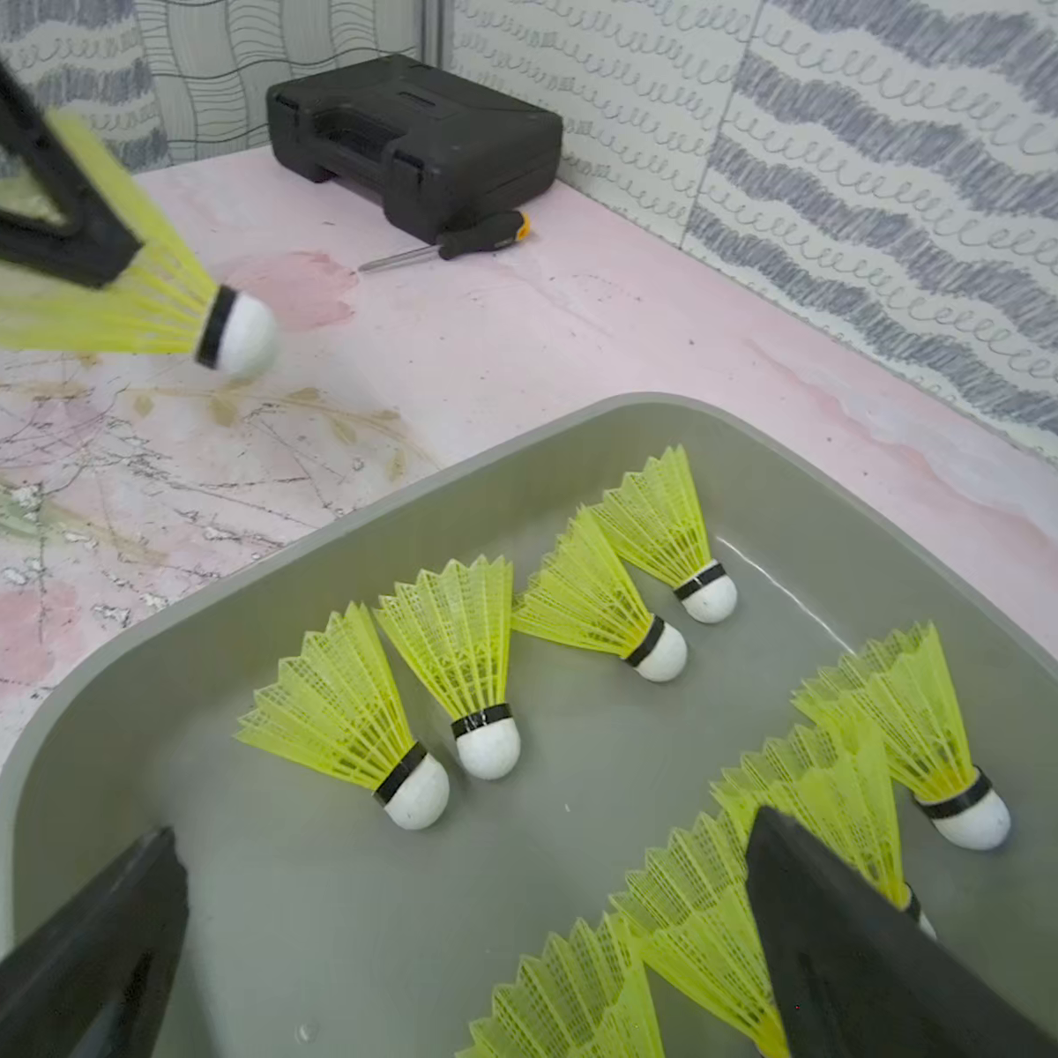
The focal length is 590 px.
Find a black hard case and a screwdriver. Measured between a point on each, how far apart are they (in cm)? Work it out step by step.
Black hard case: pixel (411, 136), depth: about 51.0 cm
Screwdriver: pixel (450, 249), depth: about 50.4 cm
Offset across the image: about 9.9 cm
Depth offset = 51.0 - 50.4 = 0.6 cm
Straight-line distance = sqrt(offset across the image^2 + depth offset^2) = sqrt(9.9^2 + 0.6^2) = 9.9 cm
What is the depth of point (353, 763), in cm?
22.2
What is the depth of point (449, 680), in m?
0.24
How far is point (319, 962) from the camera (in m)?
0.21
